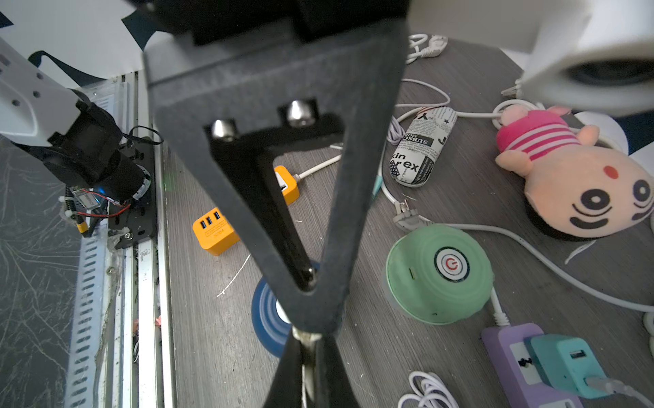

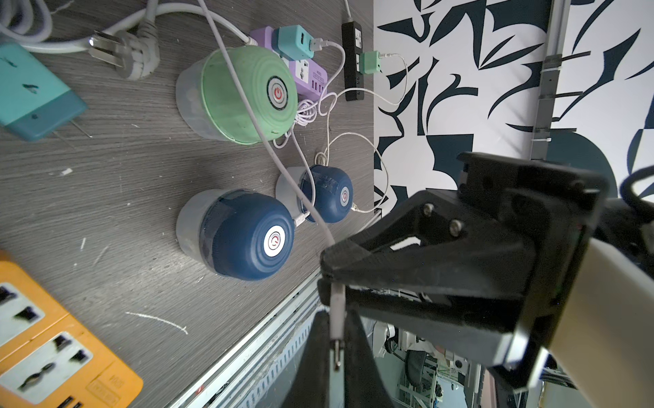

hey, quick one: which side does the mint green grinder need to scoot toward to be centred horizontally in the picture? Right
